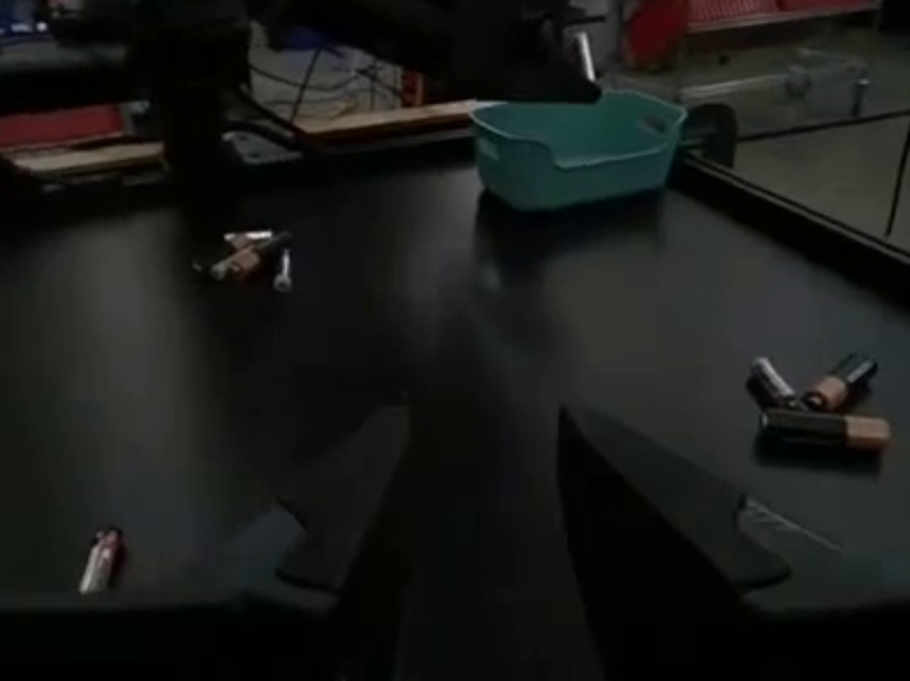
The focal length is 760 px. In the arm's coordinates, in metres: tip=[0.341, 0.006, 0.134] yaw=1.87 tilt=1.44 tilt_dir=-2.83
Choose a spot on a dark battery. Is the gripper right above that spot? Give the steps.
Dark battery: at (800, 427)
Going straight down, the gripper lands: below the image
Offset right in the image ≈ 0.150 m
Offset up in the image ≈ 0.173 m
Image right, in the arm's axes = (cos(yaw), sin(yaw)) = (cos(1.87), sin(1.87)) = (-0.295, 0.956)
Image up, in the arm's axes = (-sin(yaw), cos(yaw)) = (-0.956, -0.295)
Move = offset right · image right + offset up · image up = 0.150 · (-0.295, 0.956) + 0.173 · (-0.956, -0.295) = (-0.210, 0.092) m
Target = tip + move = (0.341, 0.006) + (-0.210, 0.092) = (0.131, 0.098) m
Distance to move = √((-0.210)² + 0.092²) = 0.229 m
Lined up (within 0.02 m)? 0.229 ≥ 0.02, so no
